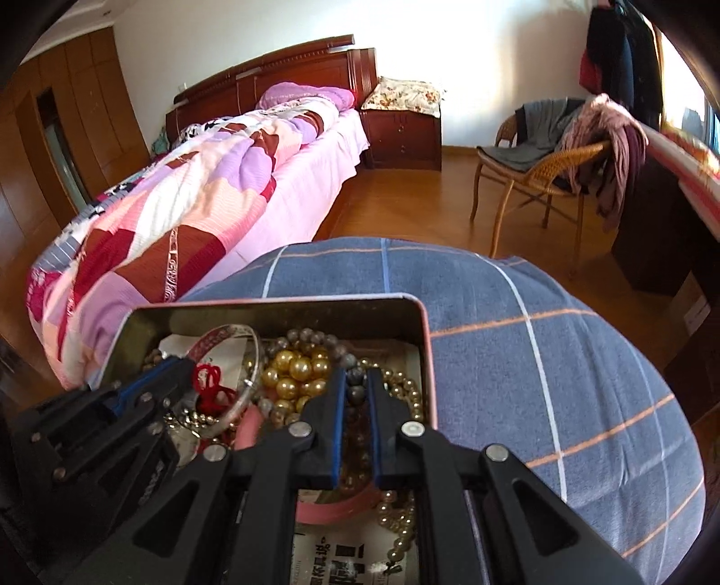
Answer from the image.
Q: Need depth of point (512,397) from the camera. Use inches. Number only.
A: 5.1
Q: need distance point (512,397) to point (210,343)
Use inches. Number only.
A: 7.4
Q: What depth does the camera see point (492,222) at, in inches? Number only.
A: 48.5
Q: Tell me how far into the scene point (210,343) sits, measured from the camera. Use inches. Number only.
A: 6.5
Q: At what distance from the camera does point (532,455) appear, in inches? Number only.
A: 4.2
